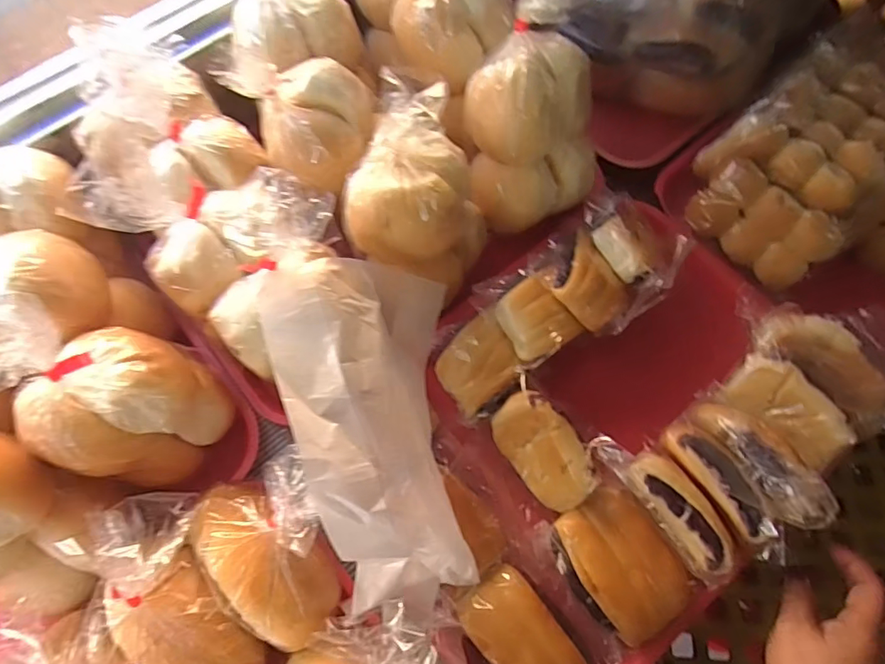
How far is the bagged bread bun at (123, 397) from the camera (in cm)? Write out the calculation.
Edge pixels: (12, 409), (235, 409)
Physical size ≈ 16.3 cm
Size in pixels = 235 − 12 = 223 px
Focal length ≈ 500 px
Depth = focal length × physical size / size in pixels = 500 × 16.3 / 223 = 36.5 cm
